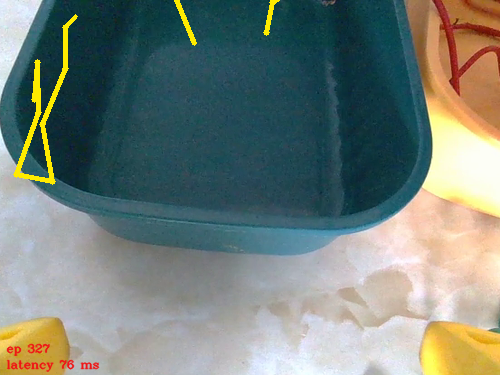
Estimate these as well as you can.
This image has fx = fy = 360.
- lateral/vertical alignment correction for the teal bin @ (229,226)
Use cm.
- left by 0.5 centimetres / up by 1.5 centimetres
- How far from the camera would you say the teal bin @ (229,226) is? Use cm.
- about 11.7 centimetres
